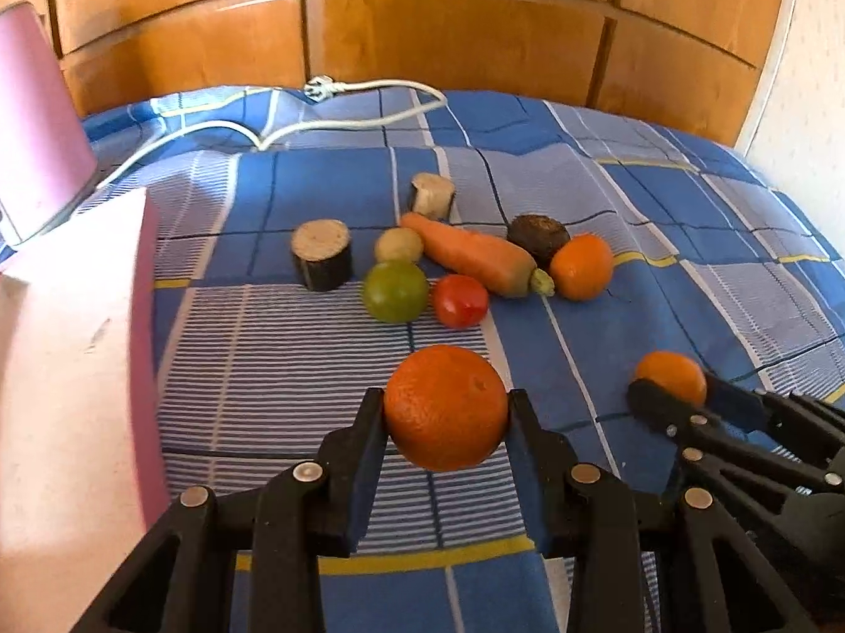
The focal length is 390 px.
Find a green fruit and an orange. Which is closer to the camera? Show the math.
Green fruit: pixel (397, 288), depth ~ 18.8 cm
Orange: pixel (446, 396), depth ~ 10.3 cm
Comparison: 10.3 < 18.8
Answer: orange
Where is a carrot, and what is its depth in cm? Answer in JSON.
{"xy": [484, 258], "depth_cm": 21.3}
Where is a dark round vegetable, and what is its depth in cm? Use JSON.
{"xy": [540, 235], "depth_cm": 23.5}
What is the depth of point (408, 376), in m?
0.108
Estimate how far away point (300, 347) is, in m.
0.183
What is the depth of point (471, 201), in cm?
28.9
